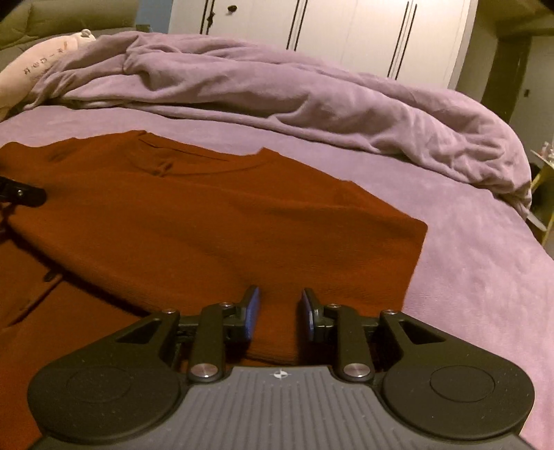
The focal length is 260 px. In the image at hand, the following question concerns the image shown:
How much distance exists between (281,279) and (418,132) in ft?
1.382

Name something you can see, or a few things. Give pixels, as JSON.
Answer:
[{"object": "small yellow table", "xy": [547, 235]}]

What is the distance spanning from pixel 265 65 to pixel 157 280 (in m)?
0.448

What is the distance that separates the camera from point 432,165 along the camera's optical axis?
0.414 metres

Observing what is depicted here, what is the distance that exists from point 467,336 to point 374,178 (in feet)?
0.781

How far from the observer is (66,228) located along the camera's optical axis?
13.2 cm

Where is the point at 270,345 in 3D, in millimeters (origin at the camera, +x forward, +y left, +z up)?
(108, 4, -50)

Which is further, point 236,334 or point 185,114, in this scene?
point 185,114

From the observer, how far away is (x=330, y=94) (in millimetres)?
396

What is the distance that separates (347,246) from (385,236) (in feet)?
0.119

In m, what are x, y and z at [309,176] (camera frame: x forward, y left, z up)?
(0.269, -0.031, 0.061)

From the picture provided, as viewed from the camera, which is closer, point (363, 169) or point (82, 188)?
point (82, 188)

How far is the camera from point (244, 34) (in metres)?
1.654

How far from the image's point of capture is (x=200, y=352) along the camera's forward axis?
0.064 meters

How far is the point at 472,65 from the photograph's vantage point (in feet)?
7.325

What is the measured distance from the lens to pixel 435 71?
1413 mm

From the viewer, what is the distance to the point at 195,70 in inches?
16.10

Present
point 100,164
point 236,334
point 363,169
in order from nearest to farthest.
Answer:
point 236,334, point 100,164, point 363,169
